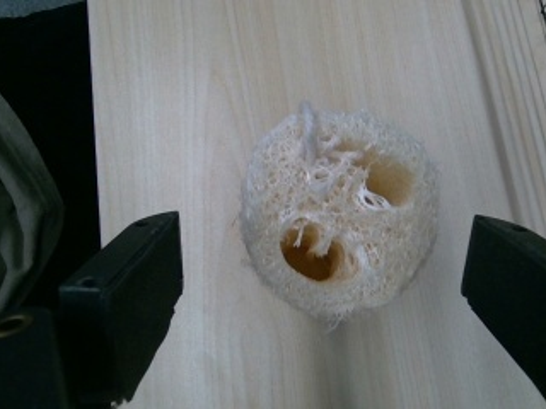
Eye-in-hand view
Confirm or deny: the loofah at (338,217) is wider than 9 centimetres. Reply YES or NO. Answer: NO
